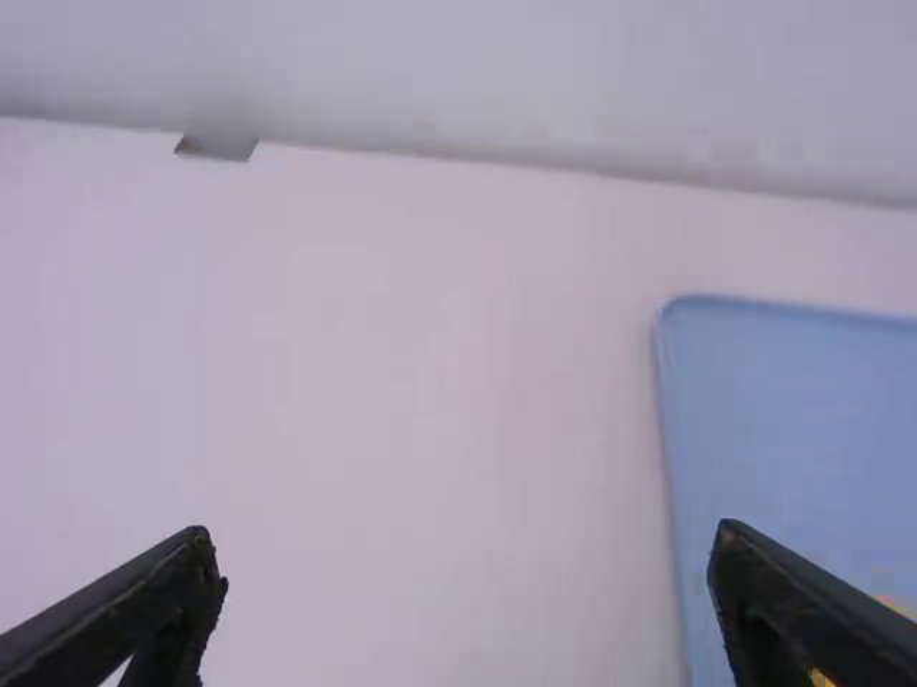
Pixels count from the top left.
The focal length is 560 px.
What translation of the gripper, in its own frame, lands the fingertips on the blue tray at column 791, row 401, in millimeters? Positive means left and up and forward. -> (-207, -110, 232)
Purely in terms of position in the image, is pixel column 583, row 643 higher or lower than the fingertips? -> lower
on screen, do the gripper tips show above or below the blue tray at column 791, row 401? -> below
